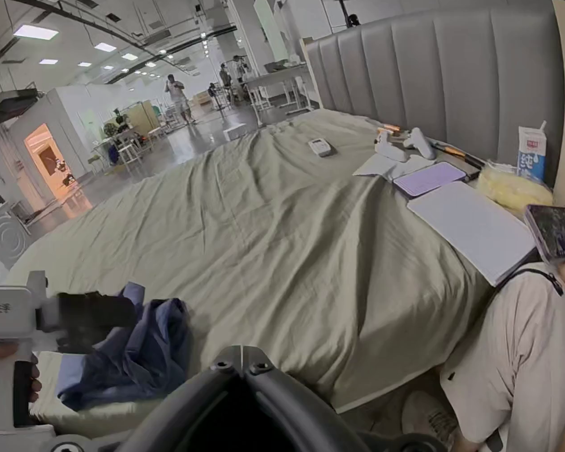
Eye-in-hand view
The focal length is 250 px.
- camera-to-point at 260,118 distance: 3.9 m
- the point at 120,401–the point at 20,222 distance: 3.1 m
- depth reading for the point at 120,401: 0.2 m
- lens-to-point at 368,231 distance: 0.4 m
